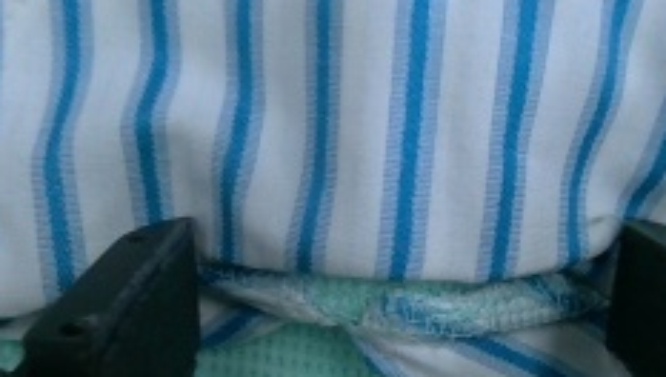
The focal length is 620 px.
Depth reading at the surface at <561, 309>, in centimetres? 9.0 cm.
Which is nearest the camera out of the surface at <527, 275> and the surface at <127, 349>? The surface at <127, 349>.
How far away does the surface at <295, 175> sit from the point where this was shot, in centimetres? 8.9 cm.
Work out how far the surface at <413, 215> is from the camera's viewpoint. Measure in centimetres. 8.7 cm.
